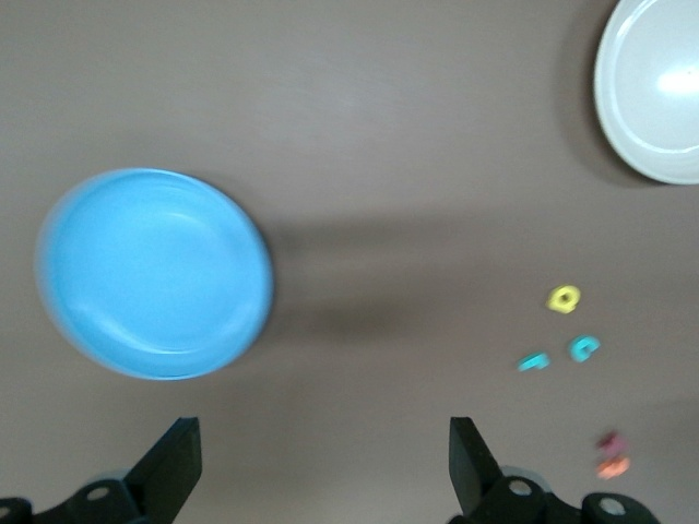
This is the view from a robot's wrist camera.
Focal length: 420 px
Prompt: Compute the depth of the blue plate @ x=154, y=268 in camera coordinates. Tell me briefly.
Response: 395 mm.

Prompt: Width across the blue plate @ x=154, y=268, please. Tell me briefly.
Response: It measures about 226 mm.

